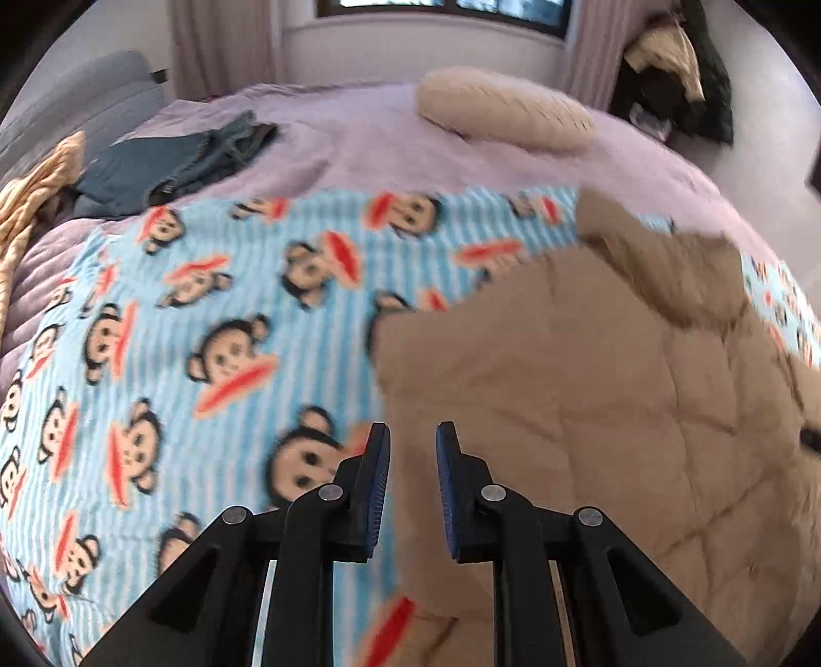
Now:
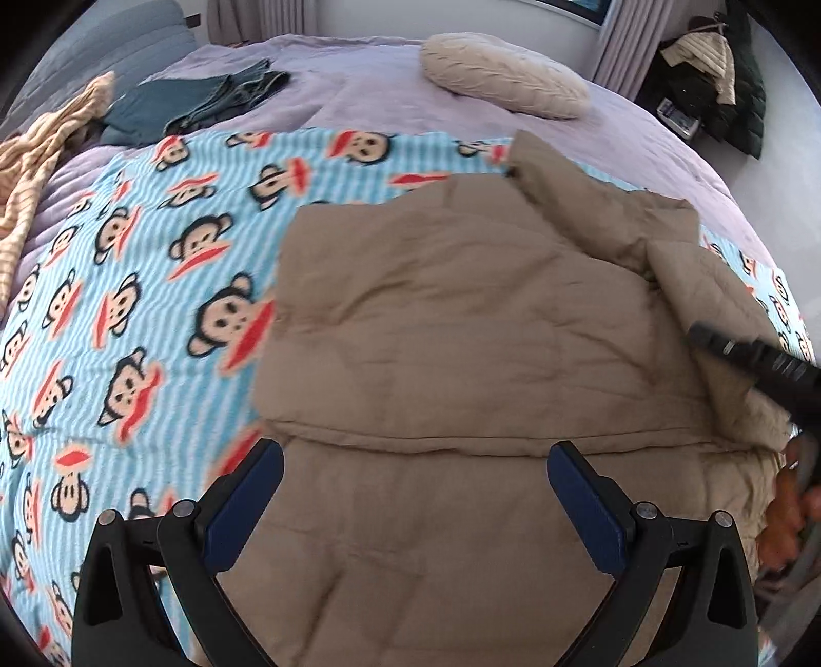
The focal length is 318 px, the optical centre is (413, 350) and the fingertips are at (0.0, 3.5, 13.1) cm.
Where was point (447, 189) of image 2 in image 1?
[546, 275]
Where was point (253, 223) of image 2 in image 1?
[302, 329]
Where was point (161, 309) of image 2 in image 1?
[203, 461]
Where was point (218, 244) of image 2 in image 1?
[261, 362]
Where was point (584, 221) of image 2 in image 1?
[670, 290]
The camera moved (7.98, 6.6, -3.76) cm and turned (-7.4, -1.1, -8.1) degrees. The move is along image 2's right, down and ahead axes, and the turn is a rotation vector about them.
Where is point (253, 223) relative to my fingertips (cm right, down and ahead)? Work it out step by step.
In image 1: (302, 329)
Lens distortion: too large to triangulate
Depth by eye ≈ 25.8 cm
Right of the camera ≈ -15.2 cm
Down from the camera ≈ -12.1 cm
From the fingertips = (right, down, depth) - fingertips = (-15.2, -12.1, 25.8) - (0.0, 3.5, 13.1) = (-15.2, -15.6, 12.7) cm
Between the fingers? no
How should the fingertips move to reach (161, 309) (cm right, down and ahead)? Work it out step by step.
In image 1: (203, 461)
Lens distortion: too large to triangulate
Depth by eye ≈ 21.3 cm
Right of the camera ≈ -22.2 cm
Down from the camera ≈ -3.6 cm
From the fingertips = (right, down, depth) - fingertips = (-22.2, -3.6, 21.3) - (0.0, 3.5, 13.1) = (-22.2, -7.1, 8.2) cm
Between the fingers? no
